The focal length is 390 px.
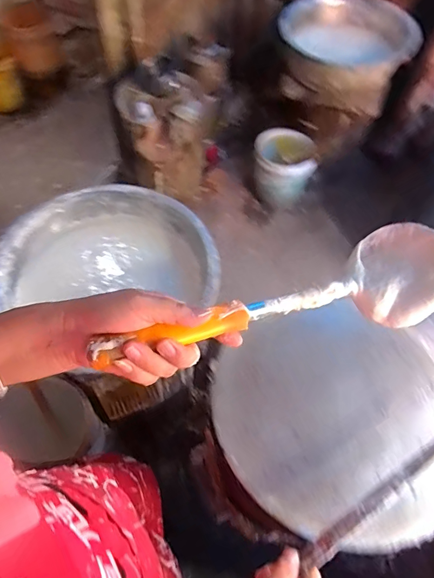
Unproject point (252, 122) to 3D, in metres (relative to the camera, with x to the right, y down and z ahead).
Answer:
(0.187, -0.900, 2.216)

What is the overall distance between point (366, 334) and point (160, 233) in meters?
0.60

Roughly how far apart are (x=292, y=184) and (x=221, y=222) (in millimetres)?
362

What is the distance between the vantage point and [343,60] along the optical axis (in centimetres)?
160.0

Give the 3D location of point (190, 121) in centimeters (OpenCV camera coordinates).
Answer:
(-11.0, -65.3, 157.7)

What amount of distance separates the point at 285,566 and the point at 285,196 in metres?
1.63

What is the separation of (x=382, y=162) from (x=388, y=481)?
1942 mm

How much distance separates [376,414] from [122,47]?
187.8 centimetres

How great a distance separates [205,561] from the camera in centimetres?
112.3

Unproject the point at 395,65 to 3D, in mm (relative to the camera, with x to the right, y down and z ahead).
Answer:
(672, -842, 1591)

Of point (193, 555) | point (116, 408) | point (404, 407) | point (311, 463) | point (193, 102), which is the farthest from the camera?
point (193, 102)

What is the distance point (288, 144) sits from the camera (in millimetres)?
1804

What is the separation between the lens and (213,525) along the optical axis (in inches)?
46.32

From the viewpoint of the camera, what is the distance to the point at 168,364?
0.31 m

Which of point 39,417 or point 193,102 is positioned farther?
point 193,102

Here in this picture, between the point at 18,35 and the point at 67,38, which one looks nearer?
the point at 18,35

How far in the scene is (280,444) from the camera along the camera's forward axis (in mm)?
521

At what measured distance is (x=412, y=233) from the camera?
0.43 m

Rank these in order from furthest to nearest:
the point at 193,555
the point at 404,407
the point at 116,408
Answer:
the point at 193,555
the point at 116,408
the point at 404,407

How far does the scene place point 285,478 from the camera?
0.50 meters

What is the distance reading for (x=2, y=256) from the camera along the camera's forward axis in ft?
2.82

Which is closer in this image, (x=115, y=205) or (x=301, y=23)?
(x=115, y=205)

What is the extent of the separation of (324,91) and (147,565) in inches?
70.14
